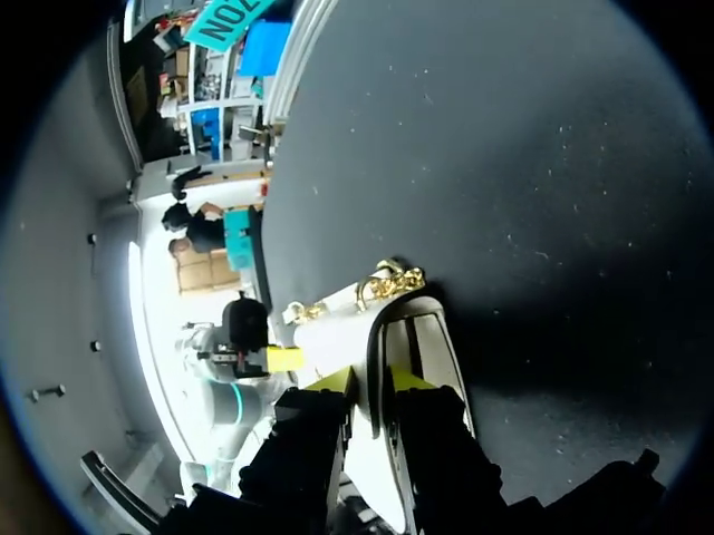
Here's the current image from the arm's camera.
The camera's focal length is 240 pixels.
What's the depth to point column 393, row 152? roughly 12.1 centimeters
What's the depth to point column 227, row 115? roughly 204.5 centimeters
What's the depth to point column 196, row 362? roughly 30.2 centimeters
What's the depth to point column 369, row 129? roughly 13.4 centimeters
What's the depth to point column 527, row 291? roughly 7.2 centimeters
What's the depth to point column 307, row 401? roughly 7.5 centimeters
